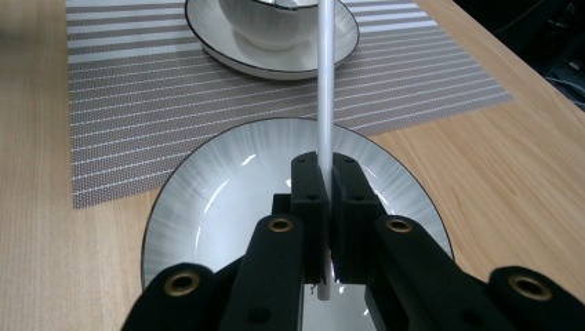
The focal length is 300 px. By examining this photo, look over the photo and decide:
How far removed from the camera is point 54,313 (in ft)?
0.540

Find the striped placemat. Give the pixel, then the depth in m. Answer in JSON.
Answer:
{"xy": [140, 104], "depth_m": 0.255}

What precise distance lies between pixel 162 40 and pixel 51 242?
0.214m

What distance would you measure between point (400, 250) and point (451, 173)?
243mm

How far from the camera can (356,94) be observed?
0.308 meters

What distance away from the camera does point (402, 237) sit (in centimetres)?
6.5

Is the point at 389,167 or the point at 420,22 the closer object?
the point at 389,167

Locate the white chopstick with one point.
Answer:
(324, 83)

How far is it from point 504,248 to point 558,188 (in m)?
0.106

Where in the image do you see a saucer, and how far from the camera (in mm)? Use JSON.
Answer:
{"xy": [209, 31], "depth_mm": 305}

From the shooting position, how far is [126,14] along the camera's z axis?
32.0cm

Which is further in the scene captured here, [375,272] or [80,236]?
[80,236]

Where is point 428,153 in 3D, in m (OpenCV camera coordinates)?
(0.127, -0.010, 0.278)

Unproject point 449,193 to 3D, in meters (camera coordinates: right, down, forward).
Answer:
(0.135, 0.025, 0.256)

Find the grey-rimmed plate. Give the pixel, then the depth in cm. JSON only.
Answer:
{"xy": [209, 200], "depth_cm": 19.7}

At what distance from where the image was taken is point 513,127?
1.054ft

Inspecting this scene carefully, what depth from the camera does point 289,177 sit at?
22.2 centimetres

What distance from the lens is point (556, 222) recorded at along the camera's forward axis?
25.8 centimetres

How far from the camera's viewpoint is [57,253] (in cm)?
18.2

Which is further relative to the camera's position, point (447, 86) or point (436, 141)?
point (447, 86)

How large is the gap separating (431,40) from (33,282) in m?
0.463
